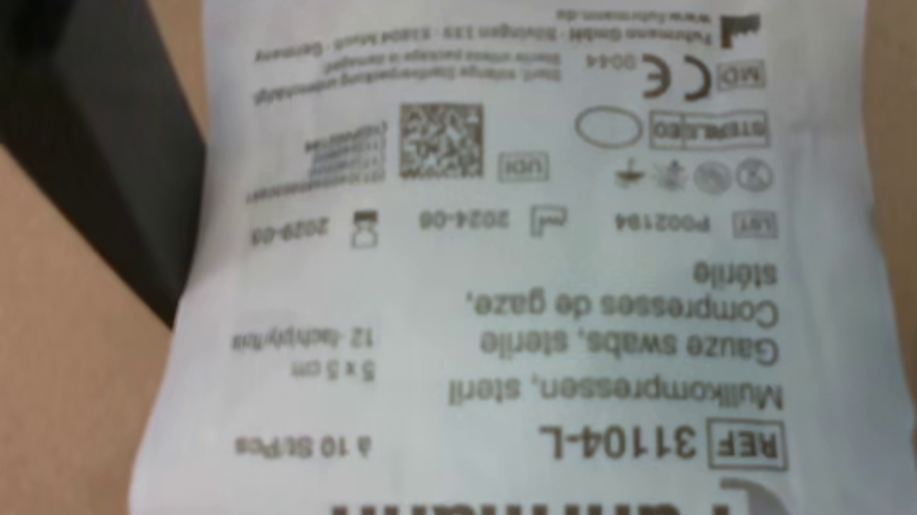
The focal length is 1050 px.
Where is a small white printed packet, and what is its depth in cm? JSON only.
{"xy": [547, 367], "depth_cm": 9.5}
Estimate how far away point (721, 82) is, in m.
0.109
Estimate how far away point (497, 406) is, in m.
0.094
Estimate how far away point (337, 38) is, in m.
0.110
